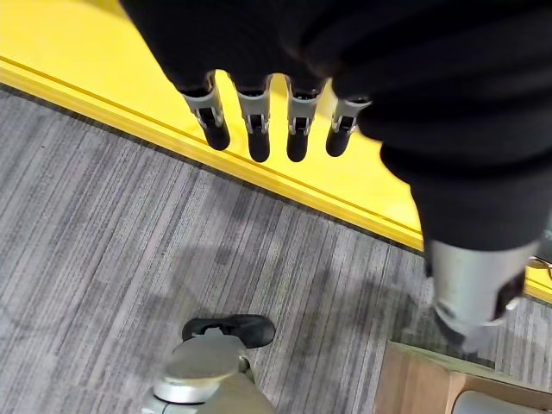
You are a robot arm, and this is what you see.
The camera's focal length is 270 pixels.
Query: Looking from the camera, how much further away is the surface at (313, 275) than the surface at (213, 65)?
Result: 55.9 cm
Query: Judge whether the surface at (41, 357) lies more than 100 cm away from the camera.
Result: no
Query: Tell me if the surface at (79, 136) is farther away than the surface at (454, 160).
Result: yes
Query: how far between the surface at (213, 65) and the surface at (239, 70)
Result: 0.8 cm
Query: which one is more distant the surface at (239, 70) or the surface at (15, 354)
Result: the surface at (15, 354)
Query: If you measured straight from the surface at (15, 354) to the surface at (41, 357) with a ruler, what would you get?
Result: 4.5 cm
